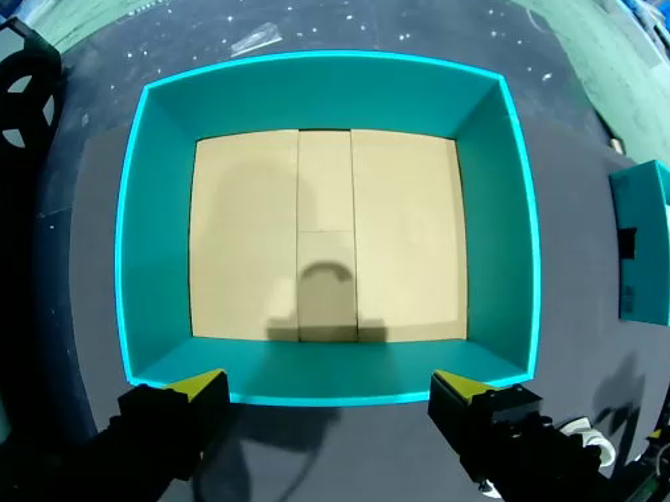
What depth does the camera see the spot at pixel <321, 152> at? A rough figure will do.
34 centimetres

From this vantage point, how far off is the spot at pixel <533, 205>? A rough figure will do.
20 centimetres

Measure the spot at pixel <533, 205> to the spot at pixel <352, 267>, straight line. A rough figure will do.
21 centimetres

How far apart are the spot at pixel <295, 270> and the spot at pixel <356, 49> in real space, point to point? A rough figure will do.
35 centimetres

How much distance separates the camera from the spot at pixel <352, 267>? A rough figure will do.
32 centimetres

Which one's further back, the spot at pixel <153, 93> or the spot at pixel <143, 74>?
the spot at pixel <143, 74>

